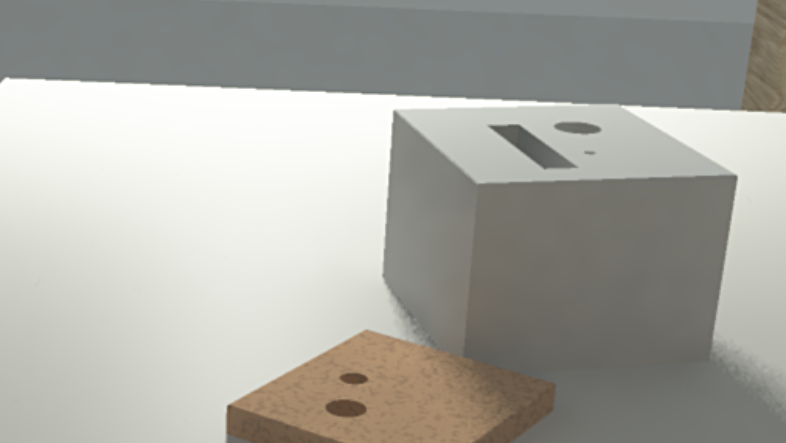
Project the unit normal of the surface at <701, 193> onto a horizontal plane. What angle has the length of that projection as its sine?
90 degrees.
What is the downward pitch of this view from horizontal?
18 degrees.
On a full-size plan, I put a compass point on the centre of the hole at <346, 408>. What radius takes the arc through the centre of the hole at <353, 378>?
2.5 centimeters.
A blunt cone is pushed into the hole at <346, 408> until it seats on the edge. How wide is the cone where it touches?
1.4 centimeters.
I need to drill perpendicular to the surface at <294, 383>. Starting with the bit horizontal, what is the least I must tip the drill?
90 degrees.
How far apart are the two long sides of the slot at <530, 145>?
1.4 centimeters.
